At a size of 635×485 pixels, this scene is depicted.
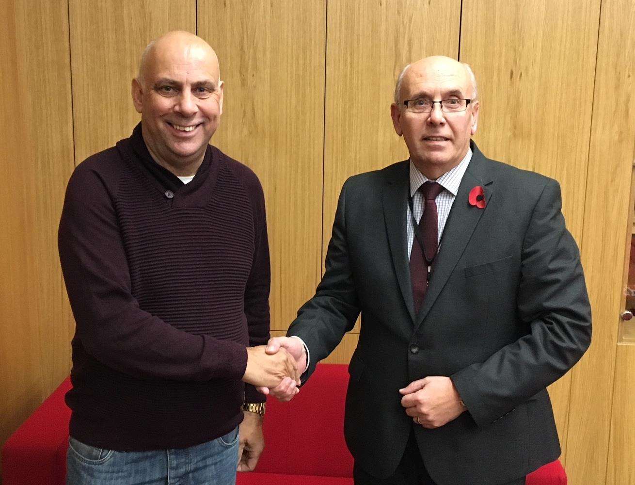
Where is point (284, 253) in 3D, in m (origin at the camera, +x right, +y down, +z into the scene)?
(-0.15, 0.05, 2.79)

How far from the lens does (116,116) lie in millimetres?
2699

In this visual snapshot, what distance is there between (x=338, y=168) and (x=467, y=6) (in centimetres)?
85

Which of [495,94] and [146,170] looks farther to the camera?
[495,94]

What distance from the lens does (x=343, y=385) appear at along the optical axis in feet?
8.23

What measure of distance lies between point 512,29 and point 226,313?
181 centimetres

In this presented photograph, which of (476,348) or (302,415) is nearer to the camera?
(476,348)

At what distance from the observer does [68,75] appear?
2672 mm

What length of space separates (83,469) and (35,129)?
1741 millimetres

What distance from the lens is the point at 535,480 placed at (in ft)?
7.09

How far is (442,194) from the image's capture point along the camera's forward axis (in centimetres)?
162

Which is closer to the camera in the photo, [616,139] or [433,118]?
[433,118]

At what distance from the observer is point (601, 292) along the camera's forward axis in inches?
108

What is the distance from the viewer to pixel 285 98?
2.67 m

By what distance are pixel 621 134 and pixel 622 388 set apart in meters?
1.12

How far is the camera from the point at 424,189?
1.63 metres

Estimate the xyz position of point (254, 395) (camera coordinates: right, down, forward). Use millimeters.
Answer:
(-176, 428, 1743)

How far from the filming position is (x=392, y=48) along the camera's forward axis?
2.61 m

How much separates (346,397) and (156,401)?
53 centimetres

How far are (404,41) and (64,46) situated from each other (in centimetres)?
144

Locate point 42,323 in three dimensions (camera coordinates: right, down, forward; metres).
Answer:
(-1.27, 0.37, 2.87)
